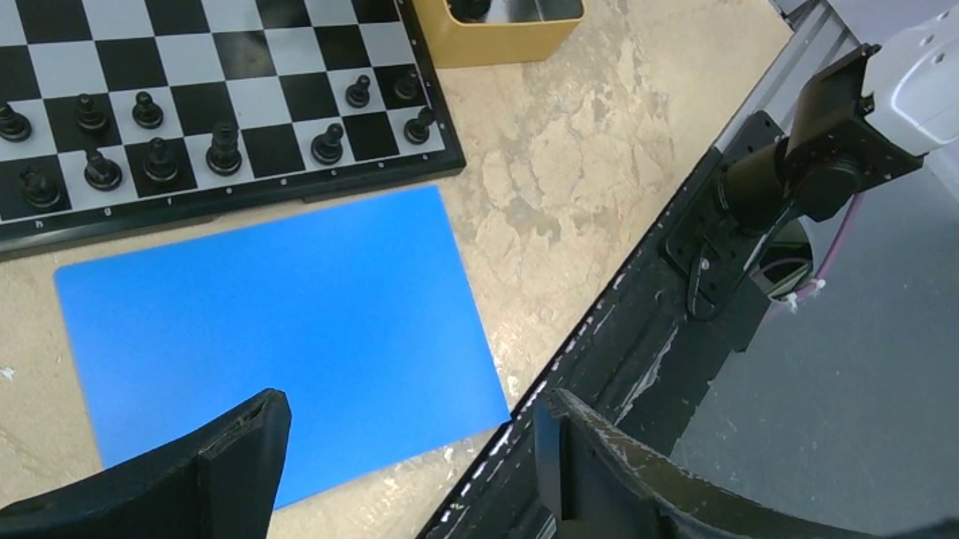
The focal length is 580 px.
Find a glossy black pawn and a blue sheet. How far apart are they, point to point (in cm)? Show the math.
Glossy black pawn: at (10, 123), depth ~ 28.9 cm
Blue sheet: at (311, 305), depth ~ 34.5 cm
Gap in the image plane ~ 16.7 cm
Depth gap = 34.5 - 28.9 = 5.6 cm
Distance = sqrt(gap in the image plane**2 + depth gap**2) = sqrt(16.7**2 + 5.6**2) = 17.6 cm
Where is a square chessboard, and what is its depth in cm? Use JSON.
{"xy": [156, 100], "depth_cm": 32.5}
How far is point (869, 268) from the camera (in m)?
0.55
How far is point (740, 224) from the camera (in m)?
0.48
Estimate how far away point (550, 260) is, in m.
0.42
